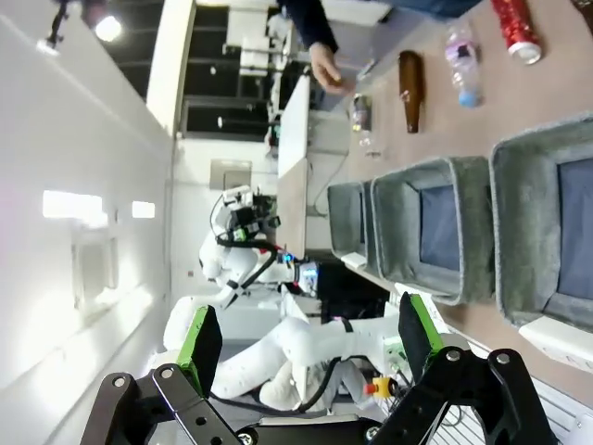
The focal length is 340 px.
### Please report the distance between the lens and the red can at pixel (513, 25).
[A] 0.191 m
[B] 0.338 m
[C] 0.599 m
B

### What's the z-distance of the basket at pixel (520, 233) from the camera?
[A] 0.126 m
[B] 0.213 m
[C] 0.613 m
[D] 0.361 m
D

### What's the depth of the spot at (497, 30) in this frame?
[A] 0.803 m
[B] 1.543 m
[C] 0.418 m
C

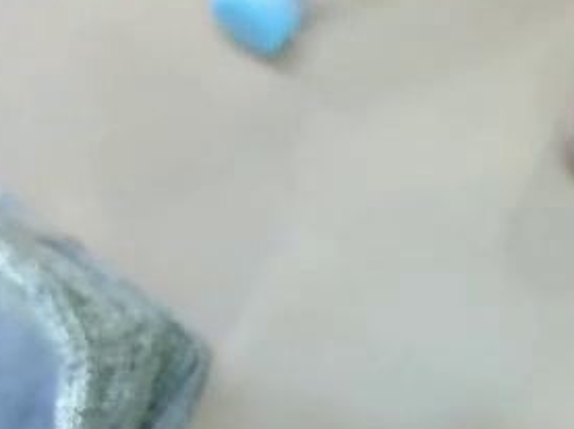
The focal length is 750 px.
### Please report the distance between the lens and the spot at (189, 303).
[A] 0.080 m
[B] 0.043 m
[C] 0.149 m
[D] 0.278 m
D

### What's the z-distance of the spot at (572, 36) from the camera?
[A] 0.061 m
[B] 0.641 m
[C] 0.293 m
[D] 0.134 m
C

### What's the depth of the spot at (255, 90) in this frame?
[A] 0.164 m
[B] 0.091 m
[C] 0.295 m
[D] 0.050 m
C

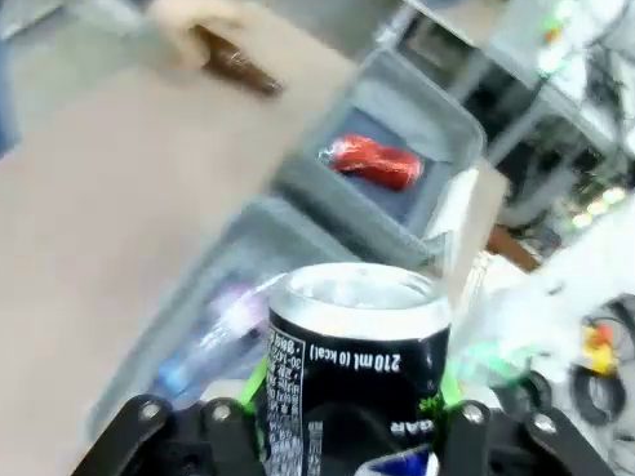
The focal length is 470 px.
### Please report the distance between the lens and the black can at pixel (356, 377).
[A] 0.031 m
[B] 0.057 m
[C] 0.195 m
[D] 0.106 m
D

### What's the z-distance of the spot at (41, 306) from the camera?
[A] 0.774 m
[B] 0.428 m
B

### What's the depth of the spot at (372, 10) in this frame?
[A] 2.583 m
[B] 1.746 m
A

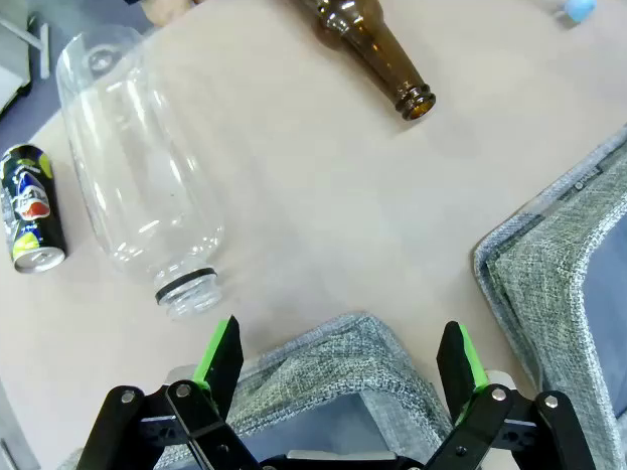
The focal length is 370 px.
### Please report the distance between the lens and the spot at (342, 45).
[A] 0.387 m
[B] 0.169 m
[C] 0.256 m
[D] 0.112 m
C

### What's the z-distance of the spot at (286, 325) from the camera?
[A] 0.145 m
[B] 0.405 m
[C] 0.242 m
C

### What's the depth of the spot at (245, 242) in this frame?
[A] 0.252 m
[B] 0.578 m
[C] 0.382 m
A

